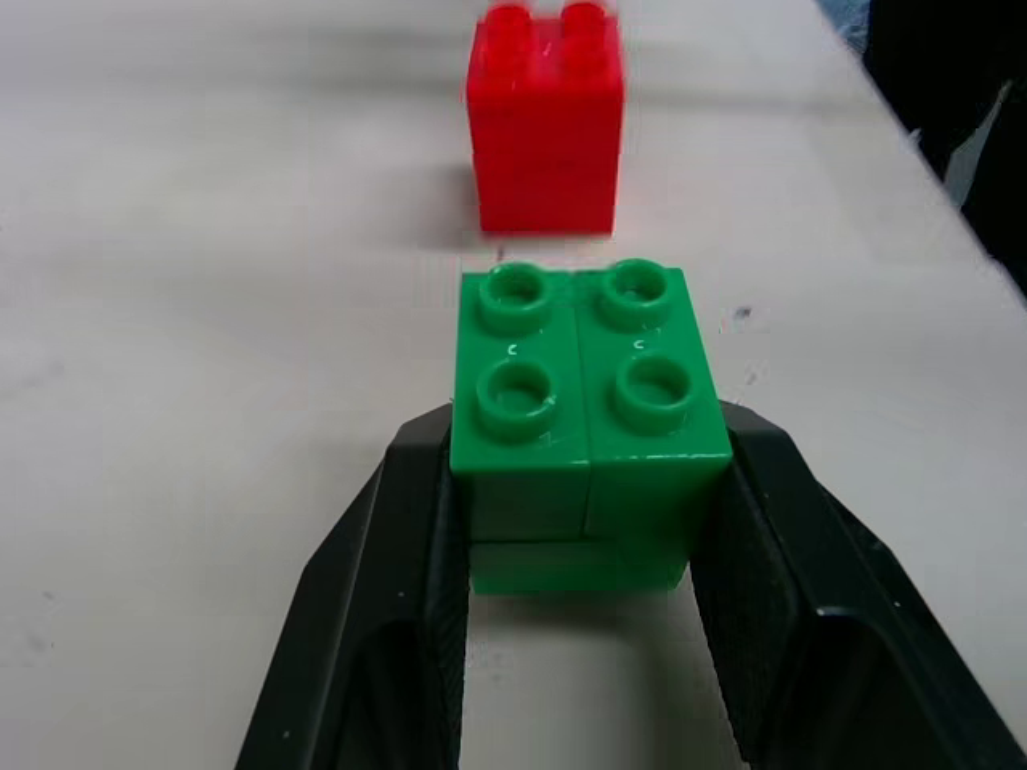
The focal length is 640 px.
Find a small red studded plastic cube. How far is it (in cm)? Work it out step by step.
Pixel: (543, 72)
Endpoints: (469, 117), (621, 117)
Apparent size = 621 - 469 = 152 px
Physical size: about 3.0 cm
Depth = focal length * physical size / apparent size = 640 * 3.0 / 152 = 12.6 cm
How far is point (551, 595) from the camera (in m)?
0.089
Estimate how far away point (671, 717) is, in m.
0.082
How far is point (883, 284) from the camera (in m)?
0.134
